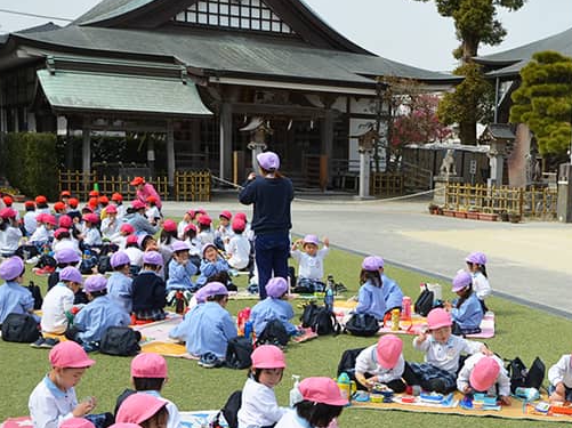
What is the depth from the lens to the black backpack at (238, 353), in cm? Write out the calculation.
Edges: (239, 336), (239, 369)
Physical span across the line of sight: about 33.6 cm
Apparent span = 369 - 336 = 33 px
Focal length: about 900 px
Depth = focal length * physical span / apparent span = 900 * 33.6 / 33 = 916.4 cm
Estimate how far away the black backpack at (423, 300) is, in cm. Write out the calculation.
Edges: (431, 290), (418, 315)
Physical span across the line of sight: about 37.0 cm
Apparent span = sqrt((431 - 418)^2 + (315 - 290)^2) = 28 px
Depth = focal length * physical span / apparent span = 900 * 37.0 / 28 = 1189.3 cm
